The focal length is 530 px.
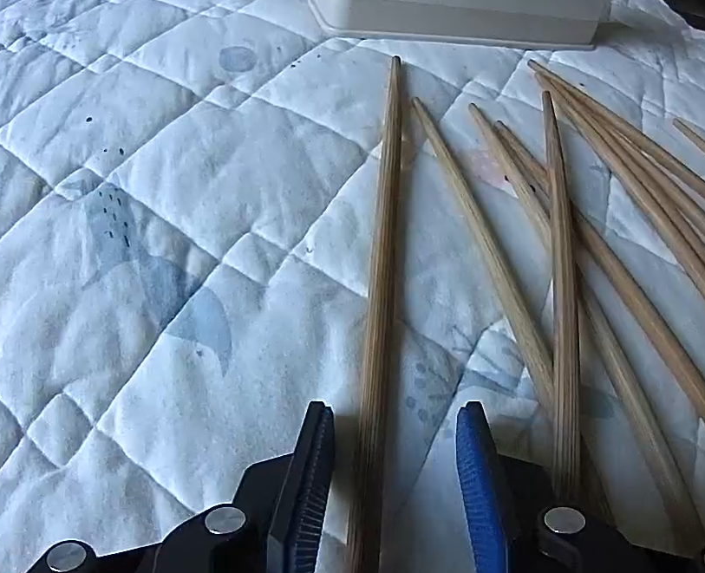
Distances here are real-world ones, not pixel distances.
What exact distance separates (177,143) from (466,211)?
0.369ft

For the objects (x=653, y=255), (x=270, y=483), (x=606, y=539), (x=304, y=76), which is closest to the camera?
(x=606, y=539)

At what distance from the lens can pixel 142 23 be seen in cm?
26.3

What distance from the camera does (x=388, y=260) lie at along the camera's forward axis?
6.47 inches

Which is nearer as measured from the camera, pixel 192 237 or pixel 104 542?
pixel 104 542

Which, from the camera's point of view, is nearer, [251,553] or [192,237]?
[251,553]

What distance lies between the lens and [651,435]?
131mm

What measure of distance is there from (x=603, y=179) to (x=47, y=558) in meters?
0.24

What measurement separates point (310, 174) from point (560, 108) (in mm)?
145

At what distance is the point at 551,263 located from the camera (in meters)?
0.17

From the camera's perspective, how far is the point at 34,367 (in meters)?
0.13

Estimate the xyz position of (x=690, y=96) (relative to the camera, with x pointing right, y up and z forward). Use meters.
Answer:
(0.234, 0.134, 0.303)

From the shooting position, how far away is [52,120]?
0.20 meters

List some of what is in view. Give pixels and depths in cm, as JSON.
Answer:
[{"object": "white quilted cloth", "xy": [62, 207], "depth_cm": 16.9}]

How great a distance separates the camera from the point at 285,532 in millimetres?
74

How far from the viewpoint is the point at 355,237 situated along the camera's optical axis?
17.3 centimetres

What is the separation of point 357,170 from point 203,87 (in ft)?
0.29

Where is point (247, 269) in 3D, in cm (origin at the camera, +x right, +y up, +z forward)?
(-3.2, 0.5, 16.0)
